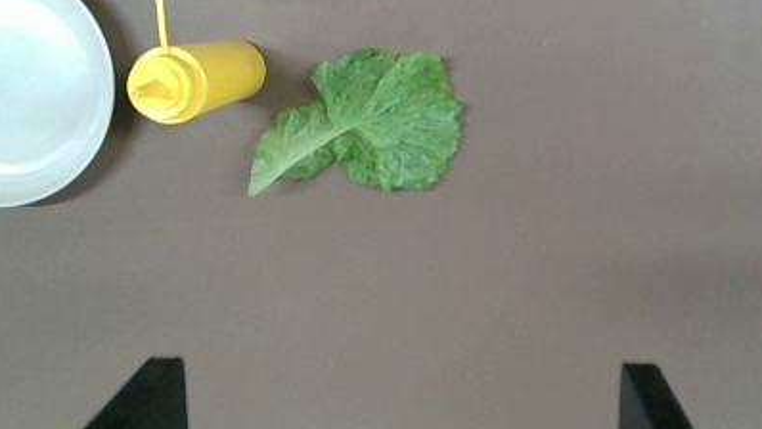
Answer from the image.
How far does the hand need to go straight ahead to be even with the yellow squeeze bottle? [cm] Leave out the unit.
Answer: 28.0
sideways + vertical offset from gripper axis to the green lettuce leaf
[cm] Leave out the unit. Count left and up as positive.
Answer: [4.2, 0.4]
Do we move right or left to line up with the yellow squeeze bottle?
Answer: left
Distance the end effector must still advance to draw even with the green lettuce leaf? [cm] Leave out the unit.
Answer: 40.9
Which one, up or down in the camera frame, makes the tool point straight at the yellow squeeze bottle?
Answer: up
